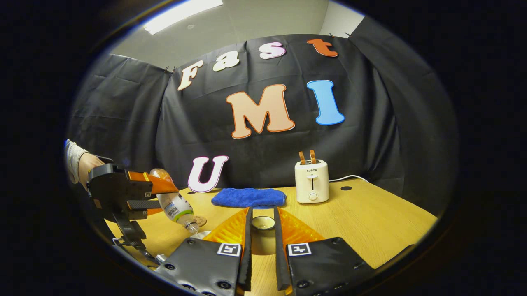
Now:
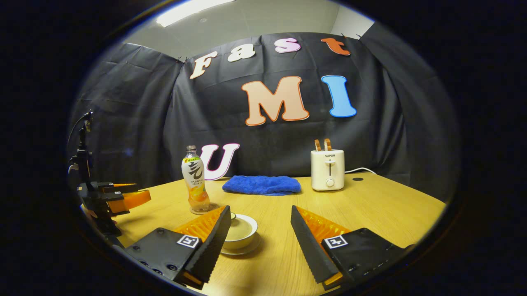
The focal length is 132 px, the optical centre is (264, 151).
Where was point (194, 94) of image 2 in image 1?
[182, 106]
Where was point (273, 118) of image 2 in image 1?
[258, 130]
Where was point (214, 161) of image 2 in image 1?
[205, 173]
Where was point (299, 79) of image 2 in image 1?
[283, 87]
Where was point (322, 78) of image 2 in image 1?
[308, 84]
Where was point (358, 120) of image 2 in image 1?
[346, 126]
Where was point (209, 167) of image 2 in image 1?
[200, 180]
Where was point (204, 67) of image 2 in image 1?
[190, 78]
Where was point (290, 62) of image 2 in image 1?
[275, 69]
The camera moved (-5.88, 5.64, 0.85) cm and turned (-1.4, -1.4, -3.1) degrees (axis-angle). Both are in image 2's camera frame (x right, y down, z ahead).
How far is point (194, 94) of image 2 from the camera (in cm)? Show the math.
In image 1: (182, 106)
Lens distortion: too large to triangulate
Estimated depth ≈ 93.3 cm
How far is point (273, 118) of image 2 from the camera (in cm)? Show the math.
In image 1: (258, 130)
Lens distortion: too large to triangulate
Estimated depth ≈ 76.2 cm
